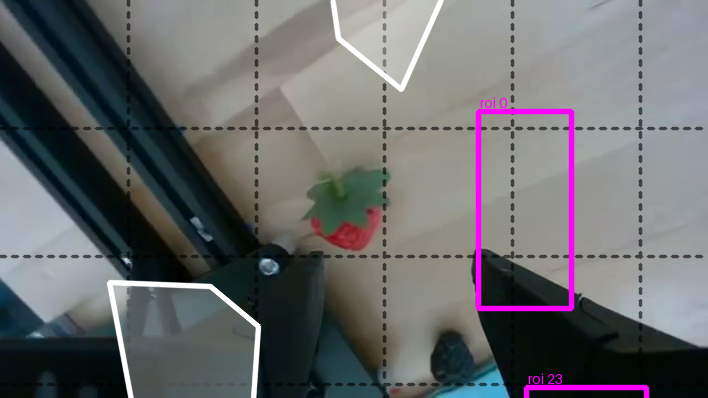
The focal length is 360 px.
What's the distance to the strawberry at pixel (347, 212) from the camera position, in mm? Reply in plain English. The camera is 153 mm from the strawberry at pixel (347, 212).
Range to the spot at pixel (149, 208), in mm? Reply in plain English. The depth is 180 mm.
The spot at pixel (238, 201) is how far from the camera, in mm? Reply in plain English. Approximately 180 mm.
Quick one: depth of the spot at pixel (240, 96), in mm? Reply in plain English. Approximately 159 mm.
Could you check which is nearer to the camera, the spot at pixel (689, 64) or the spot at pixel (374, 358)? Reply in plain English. The spot at pixel (689, 64).
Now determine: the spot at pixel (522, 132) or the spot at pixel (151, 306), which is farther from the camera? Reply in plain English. The spot at pixel (151, 306).
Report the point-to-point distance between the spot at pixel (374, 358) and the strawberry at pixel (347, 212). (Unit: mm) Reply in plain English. About 103 mm.
